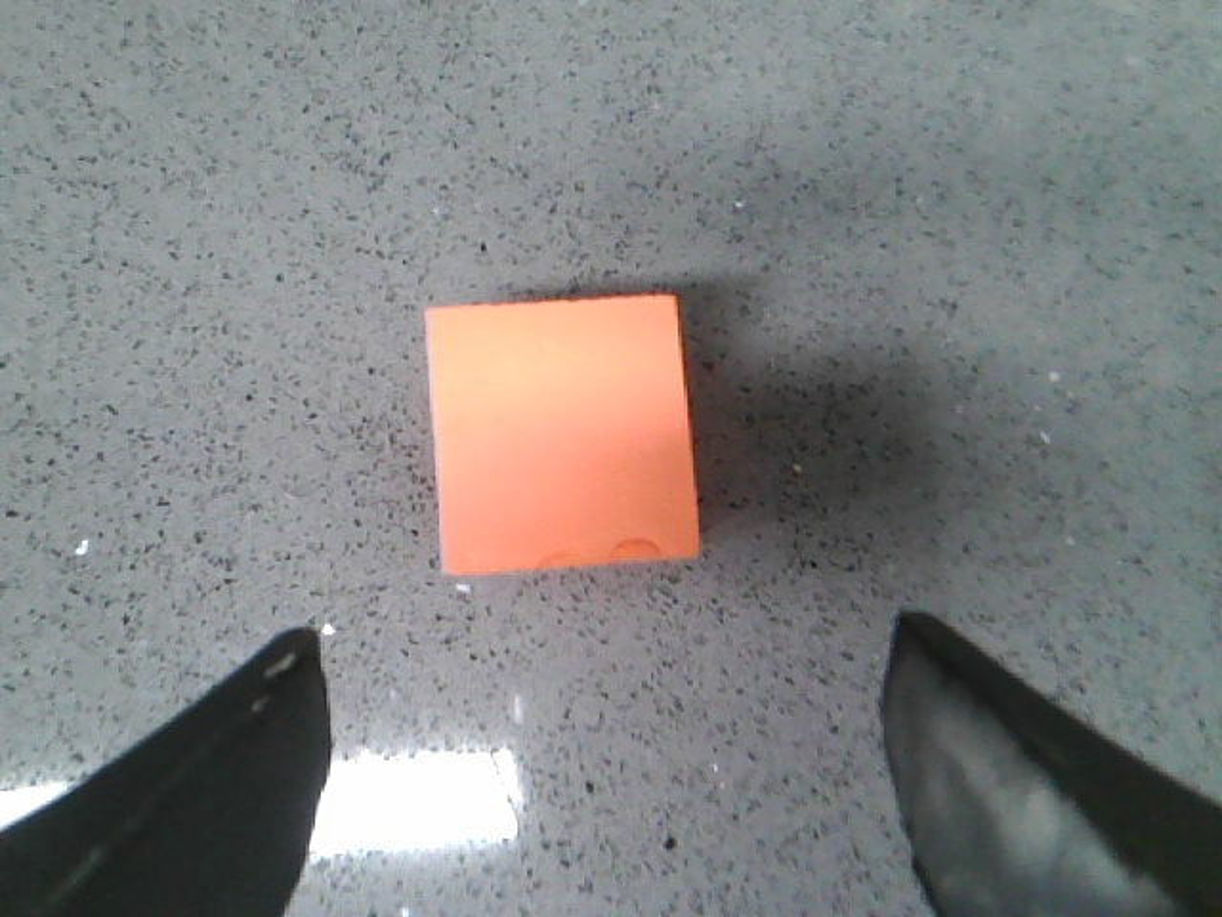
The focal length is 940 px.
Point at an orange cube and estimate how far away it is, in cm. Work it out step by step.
Pixel: (562, 430)
Edges: (553, 301), (571, 564)
Apparent size = √((571 − 553)² + (564 − 301)²) = 264 px
Physical size ≈ 6.1 cm
Depth = focal length × physical size / apparent size = 940 × 6.1 / 264 = 21.7 cm
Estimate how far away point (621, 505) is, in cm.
21.5
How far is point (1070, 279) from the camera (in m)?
0.290
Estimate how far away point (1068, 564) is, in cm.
28.0
